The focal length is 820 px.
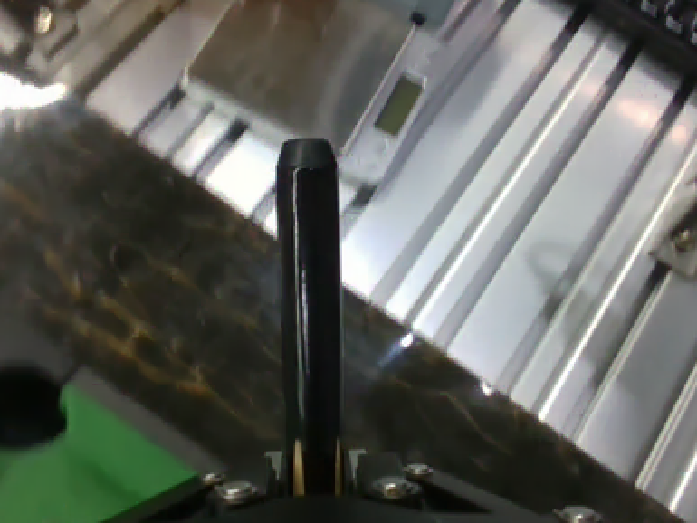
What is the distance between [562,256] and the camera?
462 mm

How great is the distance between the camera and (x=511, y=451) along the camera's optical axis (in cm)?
41.5

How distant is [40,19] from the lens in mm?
447

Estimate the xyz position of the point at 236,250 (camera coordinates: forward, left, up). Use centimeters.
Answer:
(42.8, 5.9, 0.6)

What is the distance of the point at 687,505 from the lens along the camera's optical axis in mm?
424

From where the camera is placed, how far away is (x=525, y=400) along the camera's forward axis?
16.91 inches

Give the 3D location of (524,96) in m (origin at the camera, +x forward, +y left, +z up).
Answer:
(0.495, -0.106, 0.100)

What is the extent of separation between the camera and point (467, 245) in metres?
0.454

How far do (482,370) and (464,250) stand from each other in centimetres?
6.7

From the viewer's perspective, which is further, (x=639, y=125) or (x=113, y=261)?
(x=639, y=125)

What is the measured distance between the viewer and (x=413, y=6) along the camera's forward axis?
49.9 cm

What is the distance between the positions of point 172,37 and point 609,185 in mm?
268

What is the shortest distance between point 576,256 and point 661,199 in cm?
6.9

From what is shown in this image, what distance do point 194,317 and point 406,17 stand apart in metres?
0.227

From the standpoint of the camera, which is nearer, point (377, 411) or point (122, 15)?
point (377, 411)

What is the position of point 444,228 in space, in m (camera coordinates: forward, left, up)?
(0.455, -0.053, 0.018)

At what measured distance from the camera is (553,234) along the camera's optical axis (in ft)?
1.529

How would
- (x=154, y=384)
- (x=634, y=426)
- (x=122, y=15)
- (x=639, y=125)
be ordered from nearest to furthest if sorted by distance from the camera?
(x=154, y=384) → (x=634, y=426) → (x=122, y=15) → (x=639, y=125)

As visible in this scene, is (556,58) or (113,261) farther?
(556,58)

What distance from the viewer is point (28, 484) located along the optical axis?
0.323 m

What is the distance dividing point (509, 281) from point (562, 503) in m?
0.117

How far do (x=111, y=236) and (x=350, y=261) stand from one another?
12.6 cm

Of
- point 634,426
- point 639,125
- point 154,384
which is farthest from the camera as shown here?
point 639,125
